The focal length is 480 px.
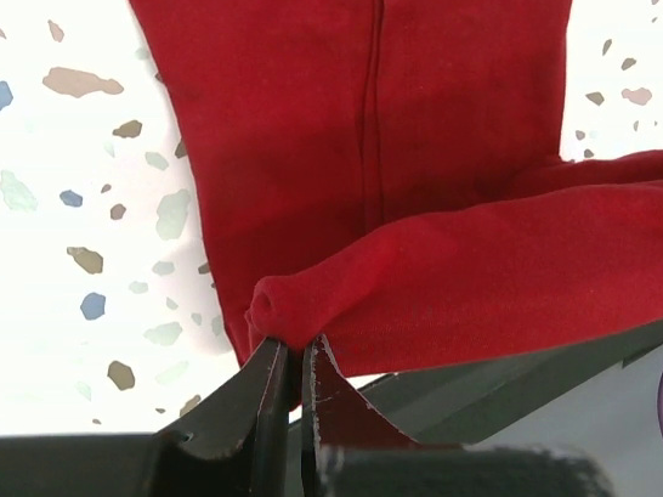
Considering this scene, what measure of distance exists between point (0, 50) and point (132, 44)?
0.166 ft

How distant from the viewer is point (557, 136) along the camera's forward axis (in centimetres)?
30.3

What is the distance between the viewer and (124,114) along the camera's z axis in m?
0.213

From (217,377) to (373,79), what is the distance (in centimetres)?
19.1

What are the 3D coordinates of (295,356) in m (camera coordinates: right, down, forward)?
(-0.009, 0.028, 0.121)

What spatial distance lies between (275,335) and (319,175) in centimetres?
13.1

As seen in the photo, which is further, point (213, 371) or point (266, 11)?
point (213, 371)

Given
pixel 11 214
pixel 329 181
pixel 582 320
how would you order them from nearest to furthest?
1. pixel 582 320
2. pixel 11 214
3. pixel 329 181

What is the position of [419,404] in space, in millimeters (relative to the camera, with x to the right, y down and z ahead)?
(66, 117, 353)

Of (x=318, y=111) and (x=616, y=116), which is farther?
(x=616, y=116)

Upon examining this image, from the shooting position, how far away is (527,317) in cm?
15.8

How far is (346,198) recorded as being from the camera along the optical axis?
0.259 meters

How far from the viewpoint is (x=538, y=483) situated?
0.103 feet

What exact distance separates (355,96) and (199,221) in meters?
0.103

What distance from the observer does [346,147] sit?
252mm

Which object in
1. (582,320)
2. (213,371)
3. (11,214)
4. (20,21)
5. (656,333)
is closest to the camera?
(582,320)

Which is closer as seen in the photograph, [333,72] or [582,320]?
[582,320]

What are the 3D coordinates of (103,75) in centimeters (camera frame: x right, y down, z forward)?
(-9.9, -7.5, 20.5)

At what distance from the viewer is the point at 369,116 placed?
252mm

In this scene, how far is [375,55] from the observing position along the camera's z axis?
0.242 meters

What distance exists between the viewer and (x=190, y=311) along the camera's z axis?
259 mm

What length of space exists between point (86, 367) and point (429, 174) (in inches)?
8.49
